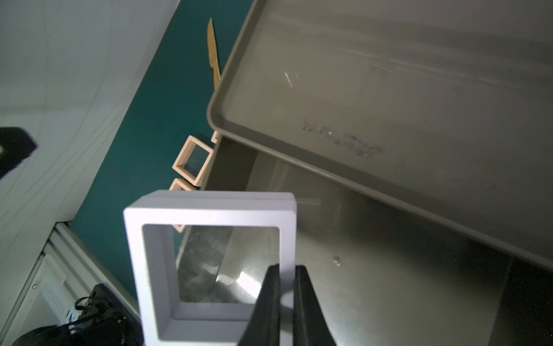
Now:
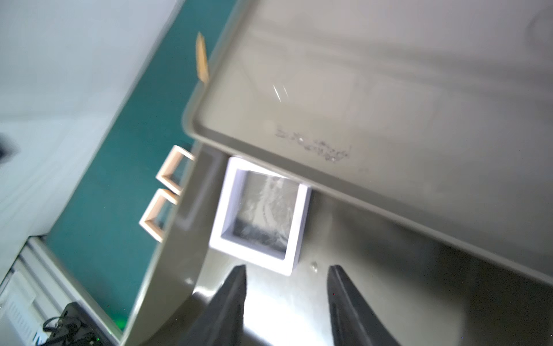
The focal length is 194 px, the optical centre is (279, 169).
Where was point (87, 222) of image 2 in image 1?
[108, 209]
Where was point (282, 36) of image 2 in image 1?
[304, 20]
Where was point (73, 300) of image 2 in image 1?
[100, 282]
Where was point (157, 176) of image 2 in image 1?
[173, 166]
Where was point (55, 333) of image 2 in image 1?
[86, 311]
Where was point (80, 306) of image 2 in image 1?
[106, 287]
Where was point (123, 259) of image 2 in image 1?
hidden
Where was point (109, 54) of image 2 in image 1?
[120, 42]
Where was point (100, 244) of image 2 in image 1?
[121, 230]
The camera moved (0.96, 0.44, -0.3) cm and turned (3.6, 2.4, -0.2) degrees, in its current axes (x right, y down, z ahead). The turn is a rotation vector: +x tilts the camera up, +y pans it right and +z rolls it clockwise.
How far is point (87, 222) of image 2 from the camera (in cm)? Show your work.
In image 1: (108, 209)
Lens distortion: small
With the camera's turn undone = (108, 209) rotated by (-3.6, -2.4, 0.2) degrees = (90, 223)
Shift in x = 90 - 87 = 3 px, too small to triangulate
Estimated depth ≈ 42.5 cm
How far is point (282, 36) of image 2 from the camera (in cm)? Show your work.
In image 1: (304, 20)
Lens distortion: small, but non-square pixels can throw off triangulation
Estimated depth ≈ 14.3 cm
